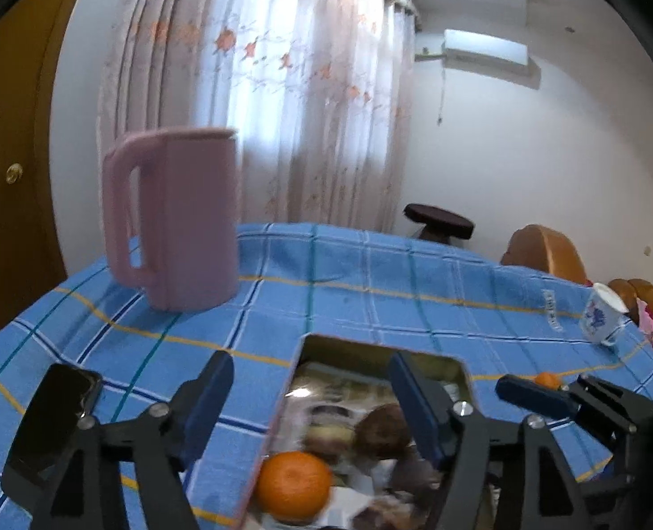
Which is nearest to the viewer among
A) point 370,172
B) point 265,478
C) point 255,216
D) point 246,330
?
point 265,478

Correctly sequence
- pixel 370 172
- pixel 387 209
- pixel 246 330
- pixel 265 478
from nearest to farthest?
pixel 265 478, pixel 246 330, pixel 370 172, pixel 387 209

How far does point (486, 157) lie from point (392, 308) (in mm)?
2431

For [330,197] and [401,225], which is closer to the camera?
[330,197]

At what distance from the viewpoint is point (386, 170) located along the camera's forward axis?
7.086 ft

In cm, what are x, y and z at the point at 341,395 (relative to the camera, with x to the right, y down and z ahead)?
(1.4, 11.3, 21.9)

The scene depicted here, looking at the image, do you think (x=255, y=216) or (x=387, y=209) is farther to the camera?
(x=387, y=209)

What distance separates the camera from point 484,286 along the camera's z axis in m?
0.41

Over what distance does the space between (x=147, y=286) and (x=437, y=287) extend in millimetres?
405

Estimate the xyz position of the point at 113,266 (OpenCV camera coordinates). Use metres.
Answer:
(-0.208, -0.003, 0.208)

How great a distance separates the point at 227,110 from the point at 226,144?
77.0 centimetres

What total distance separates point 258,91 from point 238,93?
5.66 inches

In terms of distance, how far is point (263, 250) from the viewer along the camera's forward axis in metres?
0.42

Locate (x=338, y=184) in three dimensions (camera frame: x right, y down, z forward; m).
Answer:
(0.078, -0.503, 1.651)

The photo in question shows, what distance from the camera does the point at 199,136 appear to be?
0.762 ft

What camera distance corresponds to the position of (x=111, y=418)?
142 mm

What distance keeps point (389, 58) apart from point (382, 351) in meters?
2.28

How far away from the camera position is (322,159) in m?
1.36

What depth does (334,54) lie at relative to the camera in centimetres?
113.7

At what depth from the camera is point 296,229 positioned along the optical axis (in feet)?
1.44

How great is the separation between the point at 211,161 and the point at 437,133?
256.1 centimetres

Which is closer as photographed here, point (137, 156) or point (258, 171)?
point (137, 156)

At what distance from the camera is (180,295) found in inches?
11.22
